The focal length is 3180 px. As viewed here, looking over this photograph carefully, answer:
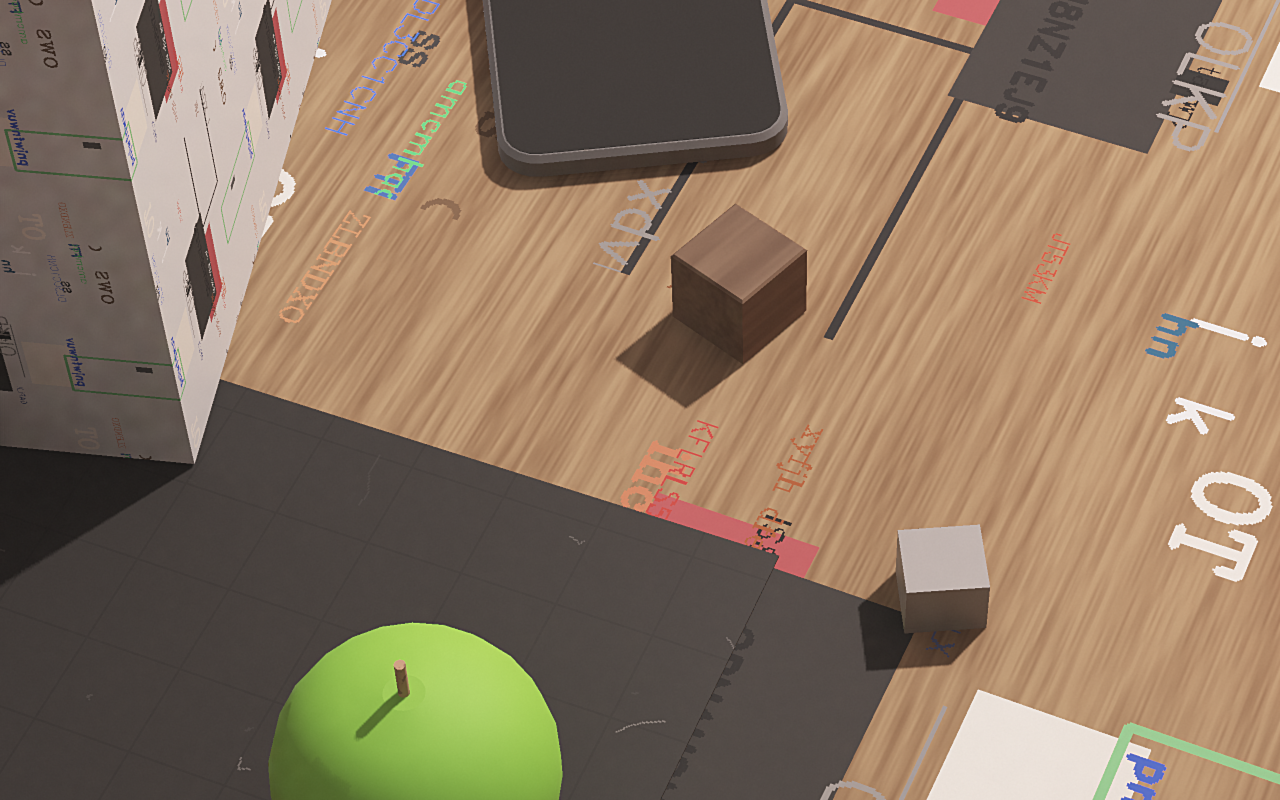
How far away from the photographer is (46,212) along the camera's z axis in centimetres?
71.0

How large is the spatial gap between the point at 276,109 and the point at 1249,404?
259 millimetres

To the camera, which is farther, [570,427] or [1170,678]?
[570,427]

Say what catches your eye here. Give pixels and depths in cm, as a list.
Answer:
- cube (739, 283): 77.6 cm

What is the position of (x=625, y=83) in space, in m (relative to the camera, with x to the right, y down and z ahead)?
(-0.004, -0.084, 0.844)

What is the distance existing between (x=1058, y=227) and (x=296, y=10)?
207mm

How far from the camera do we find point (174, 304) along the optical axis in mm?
742

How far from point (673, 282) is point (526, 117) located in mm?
75

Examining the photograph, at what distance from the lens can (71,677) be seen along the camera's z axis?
0.736m

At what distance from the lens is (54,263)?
723mm

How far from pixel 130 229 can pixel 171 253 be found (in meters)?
0.026

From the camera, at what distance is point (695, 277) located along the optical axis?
781 mm

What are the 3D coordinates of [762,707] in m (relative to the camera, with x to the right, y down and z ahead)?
(0.028, 0.070, 0.725)

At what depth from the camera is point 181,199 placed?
0.740 meters

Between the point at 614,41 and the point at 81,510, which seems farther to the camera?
the point at 614,41

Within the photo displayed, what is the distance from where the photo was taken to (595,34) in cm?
85.6

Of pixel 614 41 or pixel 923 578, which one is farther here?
pixel 614 41

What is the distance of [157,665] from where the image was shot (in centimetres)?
73.7
